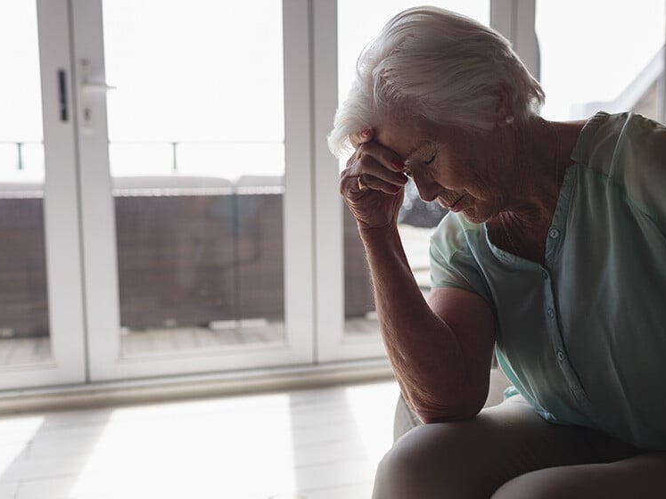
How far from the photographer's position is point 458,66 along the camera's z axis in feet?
3.36

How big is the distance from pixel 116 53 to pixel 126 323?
964 mm

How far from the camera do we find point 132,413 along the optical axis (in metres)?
2.47

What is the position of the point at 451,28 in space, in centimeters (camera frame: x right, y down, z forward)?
(17, -31, 104)

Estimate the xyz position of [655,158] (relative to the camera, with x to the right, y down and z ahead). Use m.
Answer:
(0.44, -0.12, 0.99)

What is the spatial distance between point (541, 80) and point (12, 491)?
2.41 metres

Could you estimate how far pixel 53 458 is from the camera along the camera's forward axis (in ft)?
6.92

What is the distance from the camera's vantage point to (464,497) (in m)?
0.99

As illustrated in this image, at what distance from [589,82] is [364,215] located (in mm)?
2258

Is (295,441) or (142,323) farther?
(142,323)

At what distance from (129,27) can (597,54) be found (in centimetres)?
188

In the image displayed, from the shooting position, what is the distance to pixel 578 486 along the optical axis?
90cm

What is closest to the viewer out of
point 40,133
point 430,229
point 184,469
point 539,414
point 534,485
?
point 534,485

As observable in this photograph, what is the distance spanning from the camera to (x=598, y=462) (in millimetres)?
1131

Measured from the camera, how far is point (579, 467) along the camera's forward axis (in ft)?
3.10

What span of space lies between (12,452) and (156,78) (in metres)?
1.31

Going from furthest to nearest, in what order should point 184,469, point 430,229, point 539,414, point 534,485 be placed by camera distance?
point 430,229 > point 184,469 > point 539,414 > point 534,485

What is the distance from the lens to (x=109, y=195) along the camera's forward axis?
2.55 meters

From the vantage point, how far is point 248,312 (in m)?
2.84

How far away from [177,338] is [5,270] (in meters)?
0.65

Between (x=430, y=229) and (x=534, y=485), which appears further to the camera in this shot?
(x=430, y=229)

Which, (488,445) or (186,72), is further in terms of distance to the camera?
(186,72)

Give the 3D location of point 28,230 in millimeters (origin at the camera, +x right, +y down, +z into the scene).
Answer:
(-1052, -66, 2540)
